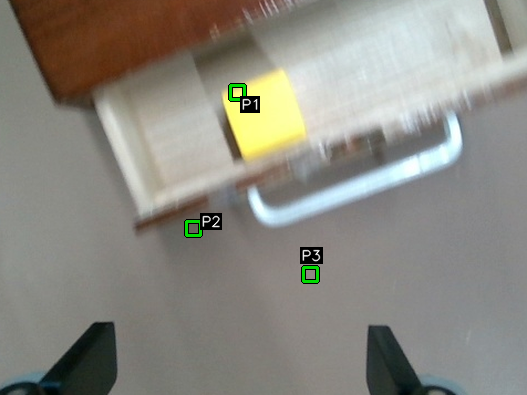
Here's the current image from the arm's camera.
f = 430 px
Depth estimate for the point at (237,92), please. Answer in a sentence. The distance from the camera to the point at (237,92) is 301 millimetres.
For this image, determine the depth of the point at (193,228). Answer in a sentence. Relative to the camera, the point at (193,228) sits at a depth of 495 millimetres.
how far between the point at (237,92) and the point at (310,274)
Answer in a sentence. The point at (310,274) lies at a distance from the point at (237,92) of about 259 millimetres.
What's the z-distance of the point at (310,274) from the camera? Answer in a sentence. Measured from the camera, the point at (310,274) is 491 millimetres away.
